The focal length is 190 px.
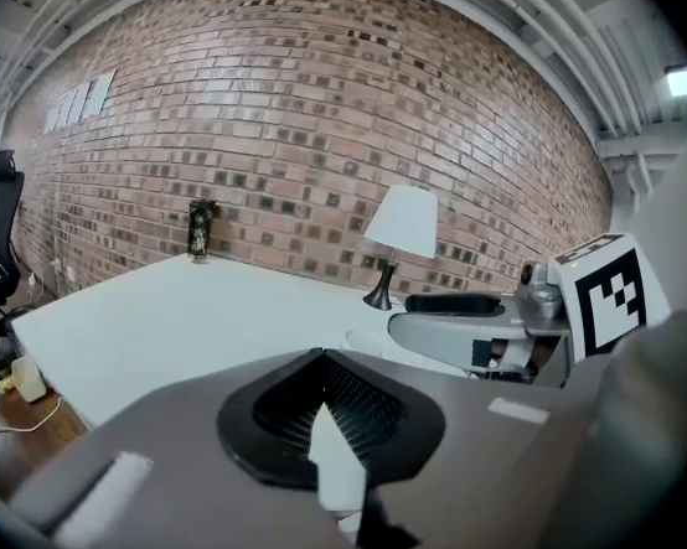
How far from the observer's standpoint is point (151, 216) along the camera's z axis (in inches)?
20.29

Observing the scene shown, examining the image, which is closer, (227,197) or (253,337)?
(253,337)

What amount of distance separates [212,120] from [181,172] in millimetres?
232

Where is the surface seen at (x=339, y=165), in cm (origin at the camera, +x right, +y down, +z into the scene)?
(-0.9, -37.4, 58.0)

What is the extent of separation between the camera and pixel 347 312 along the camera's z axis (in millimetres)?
506

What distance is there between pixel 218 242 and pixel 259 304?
14.50 inches

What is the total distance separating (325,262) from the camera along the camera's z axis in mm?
670

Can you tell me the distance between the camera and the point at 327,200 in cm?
60.9

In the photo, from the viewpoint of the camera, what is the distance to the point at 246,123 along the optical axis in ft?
1.597

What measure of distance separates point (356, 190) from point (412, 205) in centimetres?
22.8

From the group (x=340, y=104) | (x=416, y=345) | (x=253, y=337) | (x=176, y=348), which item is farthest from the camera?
(x=340, y=104)

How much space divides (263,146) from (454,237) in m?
0.808

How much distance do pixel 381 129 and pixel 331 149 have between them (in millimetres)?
200

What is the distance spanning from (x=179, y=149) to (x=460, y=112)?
1.165 meters

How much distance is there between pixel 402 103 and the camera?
538 mm

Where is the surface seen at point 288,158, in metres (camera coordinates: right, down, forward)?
(-0.182, -0.398, 0.549)

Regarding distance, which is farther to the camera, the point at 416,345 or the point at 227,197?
the point at 227,197

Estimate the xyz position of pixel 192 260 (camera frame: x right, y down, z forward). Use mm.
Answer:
(-493, -38, 501)

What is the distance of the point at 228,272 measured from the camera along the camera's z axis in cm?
51.9

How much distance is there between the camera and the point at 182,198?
524 mm

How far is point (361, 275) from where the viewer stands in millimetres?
703

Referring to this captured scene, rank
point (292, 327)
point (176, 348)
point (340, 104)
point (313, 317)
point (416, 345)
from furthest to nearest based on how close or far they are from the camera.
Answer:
point (340, 104), point (313, 317), point (292, 327), point (176, 348), point (416, 345)

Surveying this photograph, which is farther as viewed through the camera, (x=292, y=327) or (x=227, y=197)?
(x=227, y=197)
